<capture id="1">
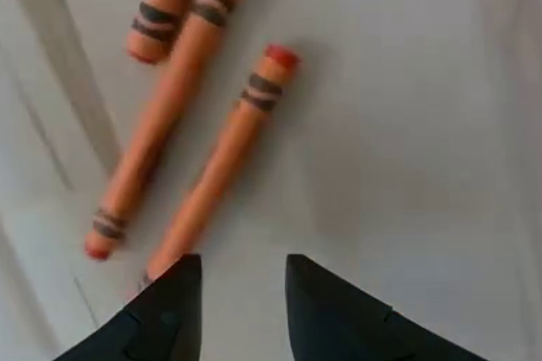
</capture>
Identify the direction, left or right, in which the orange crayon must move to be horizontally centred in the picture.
Right.

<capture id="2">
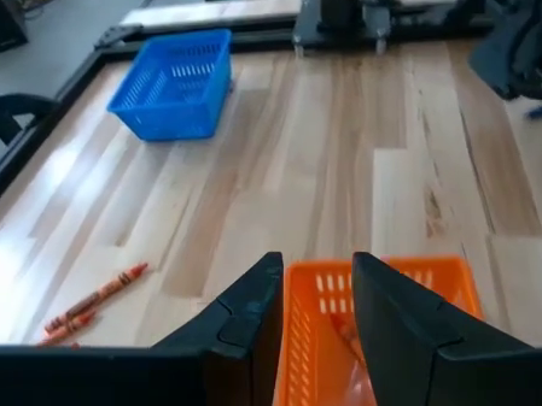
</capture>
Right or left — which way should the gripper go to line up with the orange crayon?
Left.

